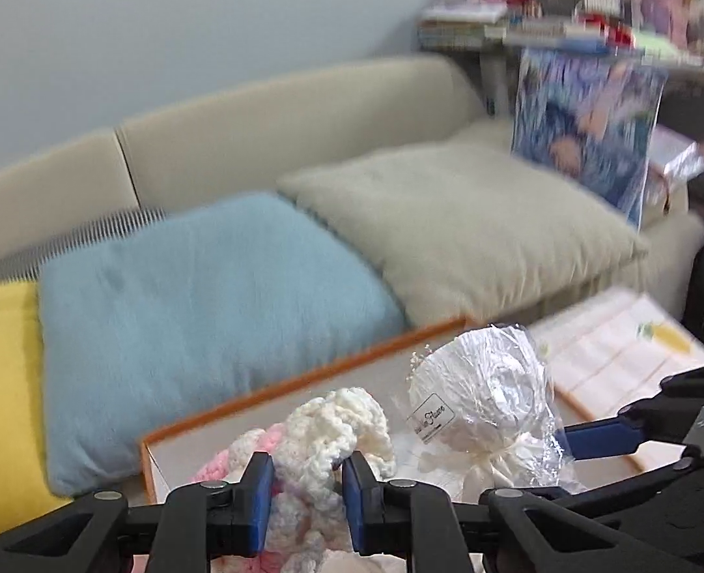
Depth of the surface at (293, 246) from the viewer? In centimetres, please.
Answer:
Approx. 58.2 centimetres
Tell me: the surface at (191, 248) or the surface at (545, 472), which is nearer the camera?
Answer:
The surface at (545, 472)
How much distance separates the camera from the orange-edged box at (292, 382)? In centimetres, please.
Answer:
Approx. 36.2 centimetres
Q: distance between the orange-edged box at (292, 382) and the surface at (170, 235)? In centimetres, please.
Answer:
Approx. 35.4 centimetres
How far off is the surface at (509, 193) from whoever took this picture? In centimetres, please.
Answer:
Approx. 65.8 centimetres
